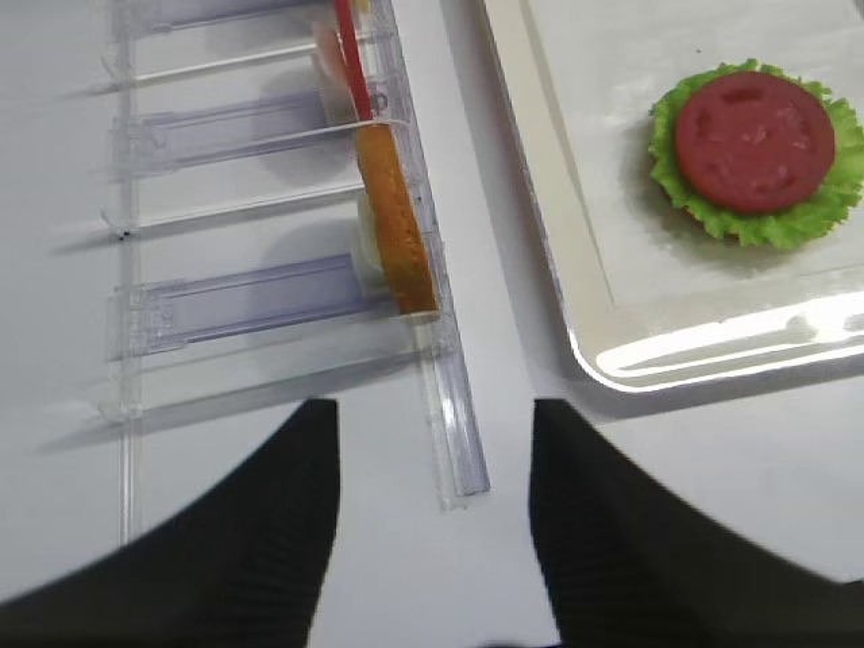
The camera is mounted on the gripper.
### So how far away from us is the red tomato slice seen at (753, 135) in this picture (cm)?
35.4 centimeters

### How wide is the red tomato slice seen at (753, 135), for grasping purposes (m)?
0.080 meters

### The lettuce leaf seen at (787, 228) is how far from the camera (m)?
0.341 meters

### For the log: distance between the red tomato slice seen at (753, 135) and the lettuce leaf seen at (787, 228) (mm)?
53 millimeters

